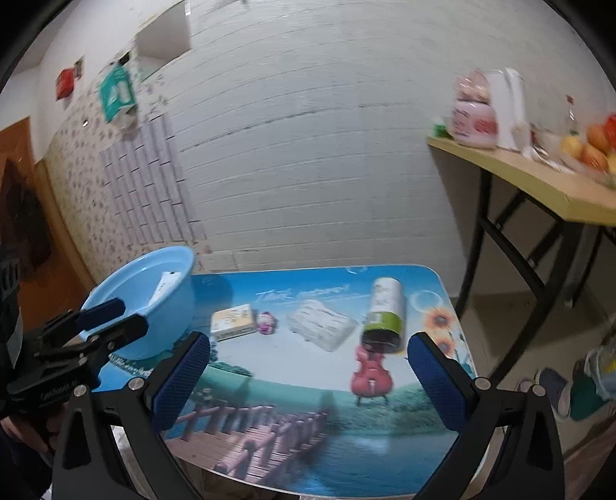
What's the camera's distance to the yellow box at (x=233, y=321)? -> About 31.5 cm.
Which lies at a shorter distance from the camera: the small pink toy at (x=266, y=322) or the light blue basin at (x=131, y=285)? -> Pretty sure it's the small pink toy.
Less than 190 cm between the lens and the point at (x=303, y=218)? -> Yes.
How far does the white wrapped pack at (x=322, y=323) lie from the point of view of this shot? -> Approximately 29.5 cm.
